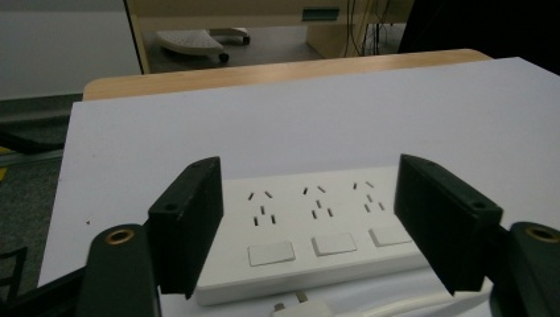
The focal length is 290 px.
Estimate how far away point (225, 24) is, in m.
1.350
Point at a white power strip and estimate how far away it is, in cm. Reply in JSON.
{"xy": [312, 233], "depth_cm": 20.4}
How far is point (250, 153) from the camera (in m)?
0.295
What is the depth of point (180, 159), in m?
0.280
